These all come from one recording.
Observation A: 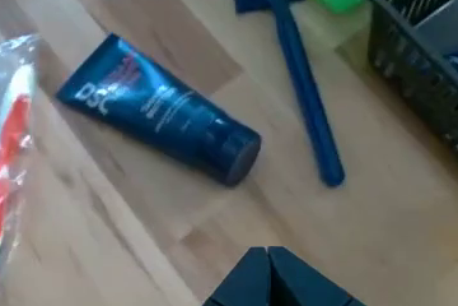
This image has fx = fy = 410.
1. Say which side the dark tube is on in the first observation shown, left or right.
Left
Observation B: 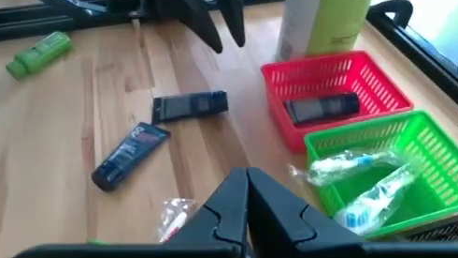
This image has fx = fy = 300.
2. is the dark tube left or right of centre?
Left
